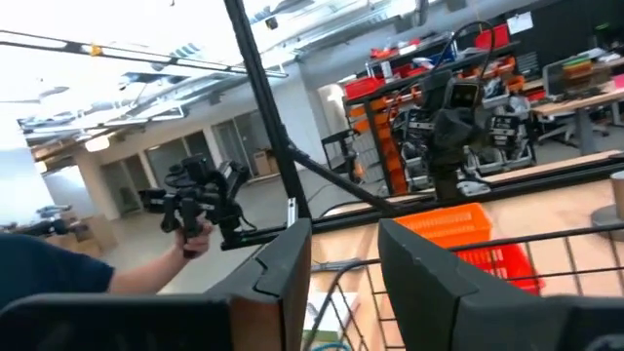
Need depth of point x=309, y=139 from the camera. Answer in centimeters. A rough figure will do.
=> 548
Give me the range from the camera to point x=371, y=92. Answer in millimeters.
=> 2519
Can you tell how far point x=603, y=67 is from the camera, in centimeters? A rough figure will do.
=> 208
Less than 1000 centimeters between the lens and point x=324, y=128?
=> Yes.
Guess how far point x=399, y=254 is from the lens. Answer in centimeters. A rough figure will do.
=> 8
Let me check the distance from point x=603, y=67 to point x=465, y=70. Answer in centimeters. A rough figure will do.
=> 95
